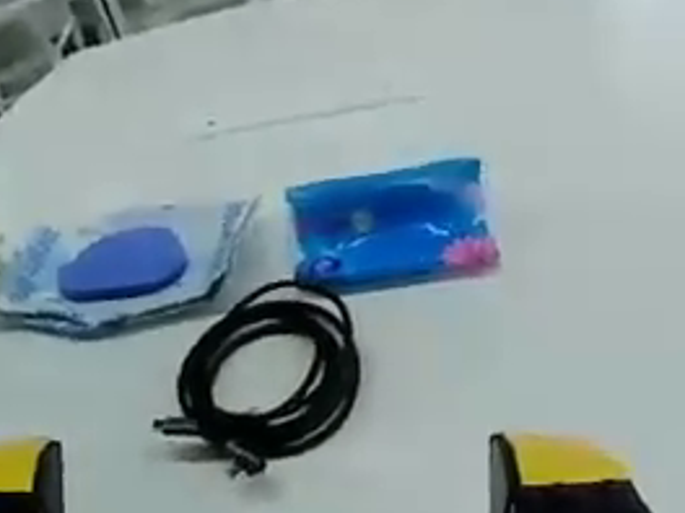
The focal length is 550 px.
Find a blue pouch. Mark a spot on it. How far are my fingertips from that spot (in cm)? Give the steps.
Where the fingertips would meet: pixel (317, 436), depth ≈ 12.8 cm
Blue pouch: pixel (408, 224), depth ≈ 34.4 cm
Ahead = object depth - fingertip depth = 34.4 - 12.8 = 21.6 cm
Right of the fingertips ≈ 7.6 cm
Down from the fingertips ≈ -4.8 cm
Distance = √(ahead² + right² + down²) = √(21.6² + 7.6² + (-4.8)²) = 23.4 cm
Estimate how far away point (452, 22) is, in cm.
69.1
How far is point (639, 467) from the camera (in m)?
0.18
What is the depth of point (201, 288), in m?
0.36
